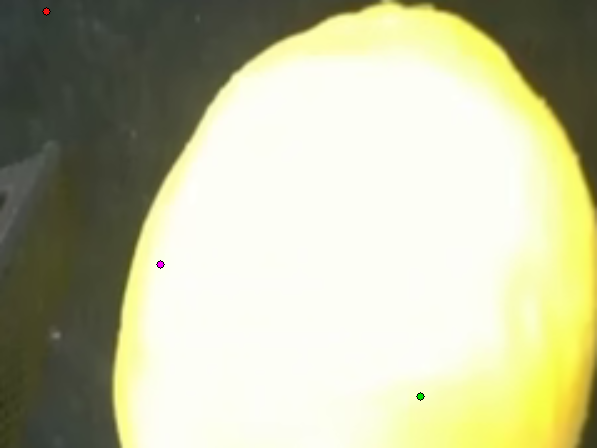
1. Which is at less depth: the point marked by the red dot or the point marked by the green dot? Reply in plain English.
Of the two, the point marked by the red dot and the point marked by the green dot, the one nearest the camera is the point marked by the green dot.
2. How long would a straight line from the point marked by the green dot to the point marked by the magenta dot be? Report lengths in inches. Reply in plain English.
Taking depth into account, the point marked by the green dot and the point marked by the magenta dot are 1.4 in apart.
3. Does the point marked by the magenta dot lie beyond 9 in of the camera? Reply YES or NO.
NO.
